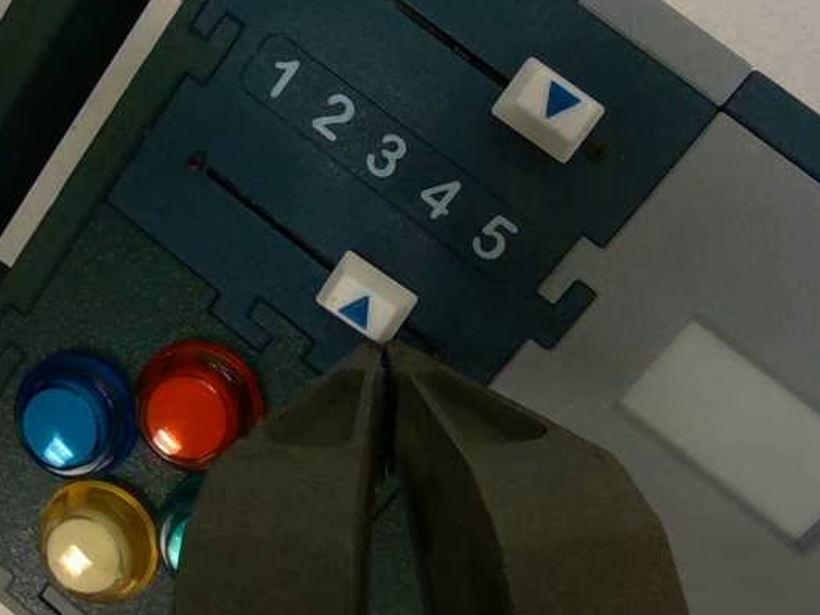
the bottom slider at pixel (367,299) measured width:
0.014 m
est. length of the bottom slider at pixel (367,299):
0.019 m
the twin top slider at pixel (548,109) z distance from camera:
0.127 m
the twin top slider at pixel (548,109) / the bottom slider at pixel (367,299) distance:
0.053 m
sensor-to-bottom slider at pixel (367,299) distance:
0.143 m
